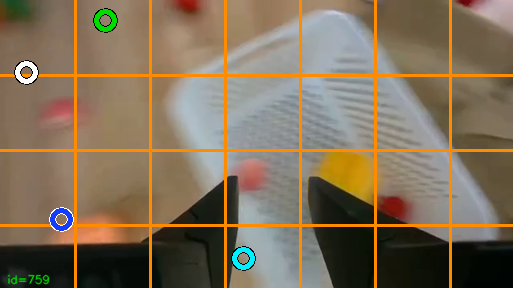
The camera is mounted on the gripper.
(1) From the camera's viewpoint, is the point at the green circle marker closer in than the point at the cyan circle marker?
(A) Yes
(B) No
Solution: (B)
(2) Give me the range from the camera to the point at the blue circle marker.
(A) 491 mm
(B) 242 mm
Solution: (B)
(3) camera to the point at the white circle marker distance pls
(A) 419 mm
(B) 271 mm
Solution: (B)
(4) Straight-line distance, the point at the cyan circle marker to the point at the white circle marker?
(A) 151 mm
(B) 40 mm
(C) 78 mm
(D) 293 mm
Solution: (D)
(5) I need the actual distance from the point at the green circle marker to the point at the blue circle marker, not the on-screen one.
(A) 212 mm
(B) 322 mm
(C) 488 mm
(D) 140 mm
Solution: (A)
